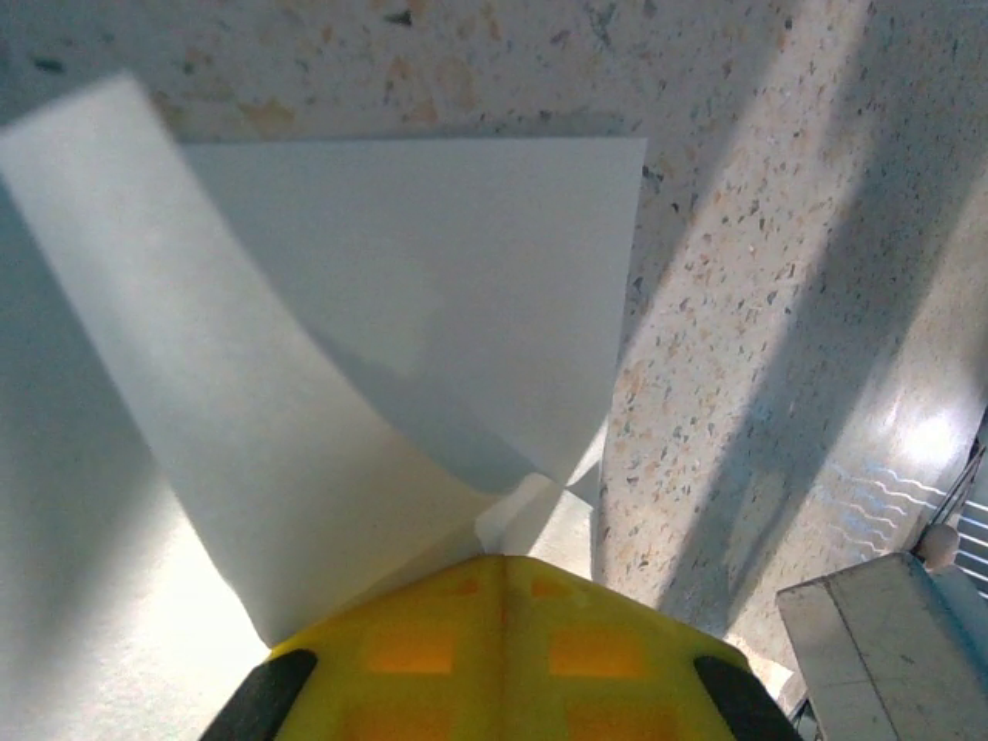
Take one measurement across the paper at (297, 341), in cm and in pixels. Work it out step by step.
Real span ~ 5.3 cm
Endpoints: (261, 635), (322, 143)
Span in pixels = sqrt((322 - 261)**2 + (635 - 143)**2) = 496 px
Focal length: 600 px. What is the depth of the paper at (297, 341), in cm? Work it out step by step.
Depth = focal length * real span / span in pixels = 600 * 5.3 / 496 = 6.4 cm
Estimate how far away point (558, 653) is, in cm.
6.5
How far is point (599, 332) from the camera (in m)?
0.094
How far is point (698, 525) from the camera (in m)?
0.144
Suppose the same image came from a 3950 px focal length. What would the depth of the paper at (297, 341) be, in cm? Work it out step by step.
Depth = focal length * real span / span in pixels = 3950 * 5.3 / 496 = 42.2 cm
